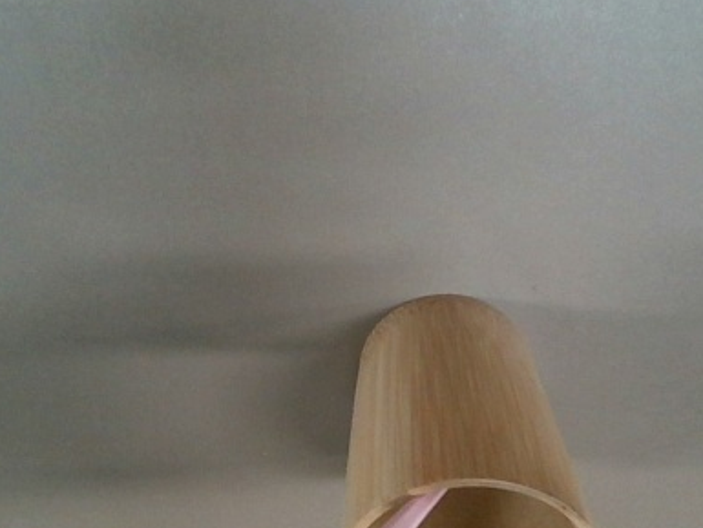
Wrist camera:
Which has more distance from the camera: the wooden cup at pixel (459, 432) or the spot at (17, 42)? The spot at (17, 42)
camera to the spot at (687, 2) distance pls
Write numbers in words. Twenty-six centimetres
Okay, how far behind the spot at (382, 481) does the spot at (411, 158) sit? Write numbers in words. Eight centimetres
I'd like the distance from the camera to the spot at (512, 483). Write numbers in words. Twenty centimetres
